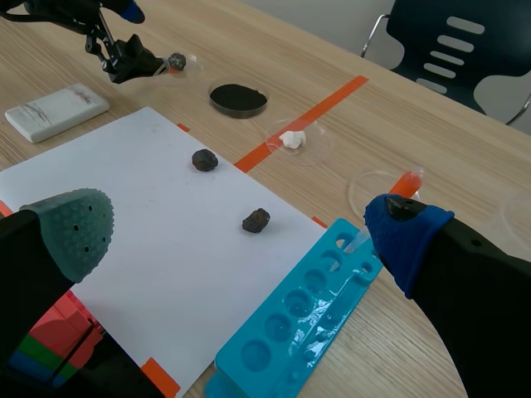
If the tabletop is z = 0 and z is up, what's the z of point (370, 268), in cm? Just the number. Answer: 7.0
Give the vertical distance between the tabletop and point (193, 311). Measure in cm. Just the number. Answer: 0.0
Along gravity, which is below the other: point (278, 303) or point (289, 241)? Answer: point (289, 241)
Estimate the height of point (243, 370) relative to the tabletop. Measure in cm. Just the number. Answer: 7.3
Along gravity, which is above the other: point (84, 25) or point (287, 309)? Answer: point (84, 25)
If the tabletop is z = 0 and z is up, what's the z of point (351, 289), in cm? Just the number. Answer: 6.7
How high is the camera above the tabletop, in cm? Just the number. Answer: 28.8
